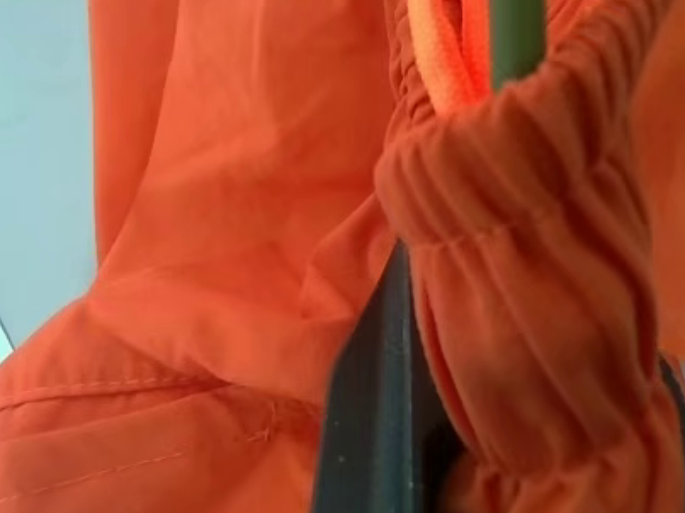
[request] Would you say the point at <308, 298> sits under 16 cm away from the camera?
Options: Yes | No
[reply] Yes
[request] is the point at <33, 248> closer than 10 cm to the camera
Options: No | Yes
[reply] No
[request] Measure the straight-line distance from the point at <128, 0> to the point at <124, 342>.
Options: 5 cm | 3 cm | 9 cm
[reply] 9 cm
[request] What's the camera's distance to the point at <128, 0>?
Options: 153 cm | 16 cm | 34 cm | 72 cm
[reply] 16 cm
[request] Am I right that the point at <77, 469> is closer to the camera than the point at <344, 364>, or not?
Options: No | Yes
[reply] No
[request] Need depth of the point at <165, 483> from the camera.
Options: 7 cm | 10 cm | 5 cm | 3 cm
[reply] 10 cm
